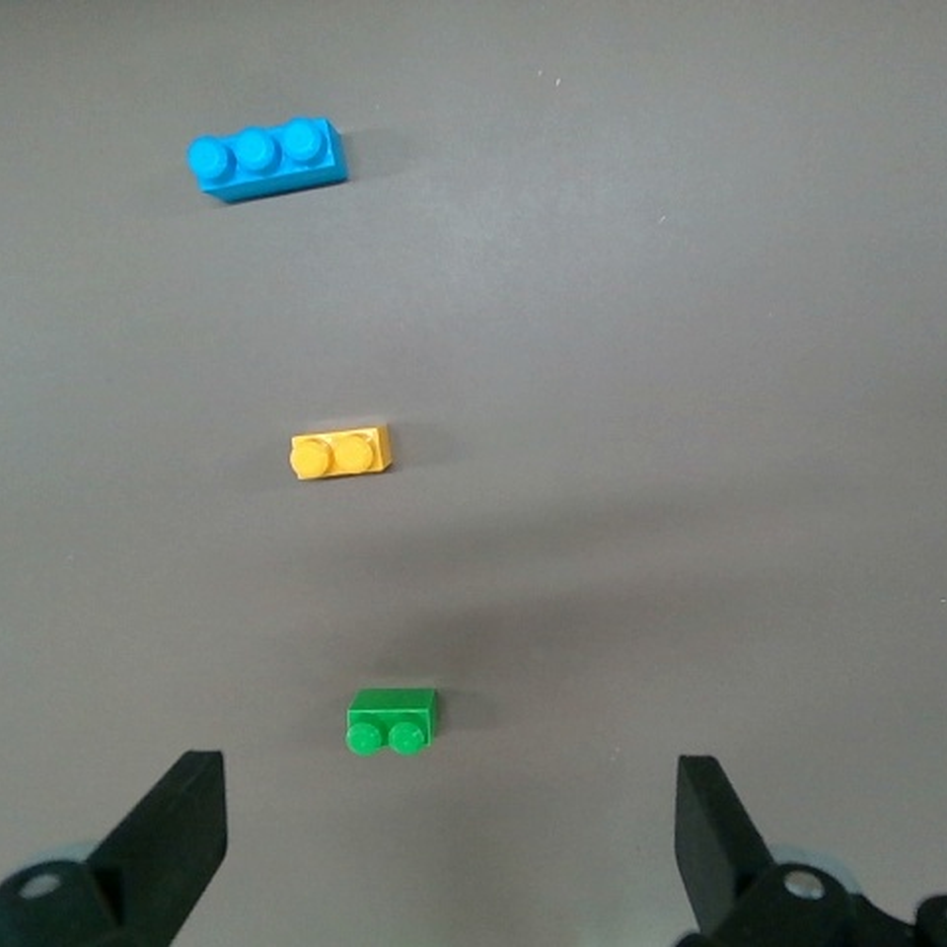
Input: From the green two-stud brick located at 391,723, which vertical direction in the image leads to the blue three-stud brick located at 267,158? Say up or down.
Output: up
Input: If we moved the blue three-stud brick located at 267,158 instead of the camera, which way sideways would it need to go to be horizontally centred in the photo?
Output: right
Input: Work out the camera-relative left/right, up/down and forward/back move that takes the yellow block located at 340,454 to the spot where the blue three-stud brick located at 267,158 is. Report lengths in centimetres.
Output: left: 4.2 cm, then up: 19.5 cm, then back: 3.3 cm
